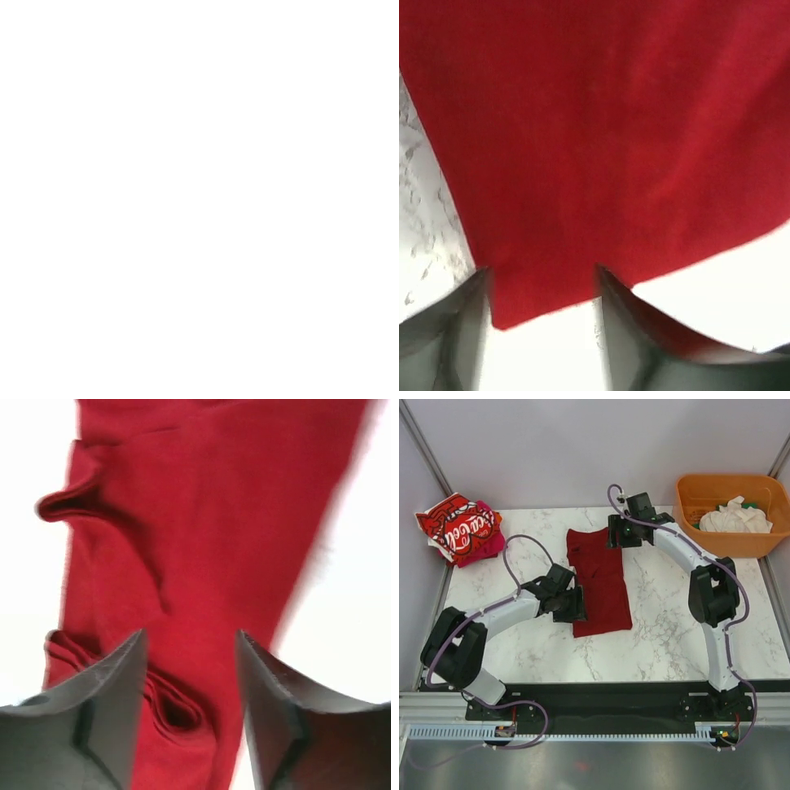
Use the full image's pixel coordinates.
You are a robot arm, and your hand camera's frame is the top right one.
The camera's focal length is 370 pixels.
Question: How far is it, along the gripper's heading, from the fingertips to the flat shirt at x=615, y=123?
A: 24 mm
B: 45 mm
C: 84 mm
Answer: B

Question: In this picture, the flat shirt at x=615, y=123 is left of the gripper or right?
A: right
B: left
Answer: A

